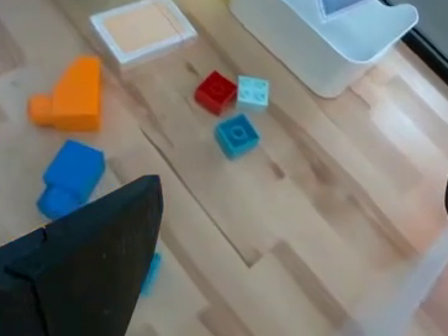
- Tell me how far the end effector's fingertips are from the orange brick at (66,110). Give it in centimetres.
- 30.4 centimetres.
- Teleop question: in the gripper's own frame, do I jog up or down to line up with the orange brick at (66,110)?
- Down.
